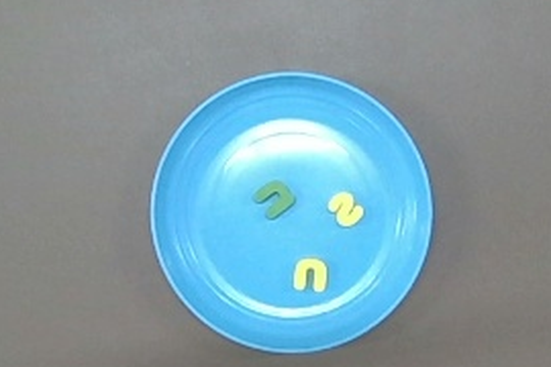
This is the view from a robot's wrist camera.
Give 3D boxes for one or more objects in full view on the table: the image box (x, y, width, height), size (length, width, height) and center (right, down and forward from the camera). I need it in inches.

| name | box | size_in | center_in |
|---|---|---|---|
| blue plate | [151, 73, 282, 280] | [7.6, 7.5, 0.8] | [0.5, 0.9, 22.4] |

